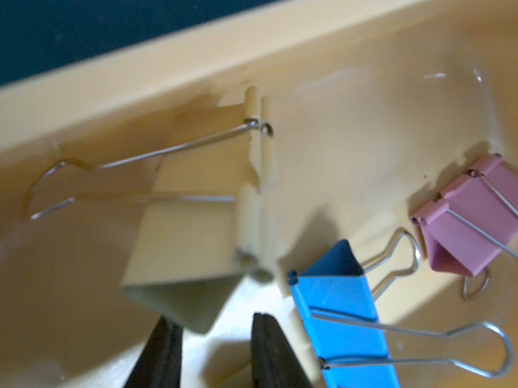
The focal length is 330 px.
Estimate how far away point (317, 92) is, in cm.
11.7
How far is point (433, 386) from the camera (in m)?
0.15
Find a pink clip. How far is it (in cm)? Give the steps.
Position in the image: (459, 251)
Endpoints: (429, 262), (514, 175)
Size in pixels = √((514 − 429)² + (262 − 175)²) = 122 px
True size ≈ 4.9 cm
Distance from the camera = focal length × true size / size in pixels = 330 × 4.9 / 122 = 13.3 cm
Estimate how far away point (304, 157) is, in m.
0.12
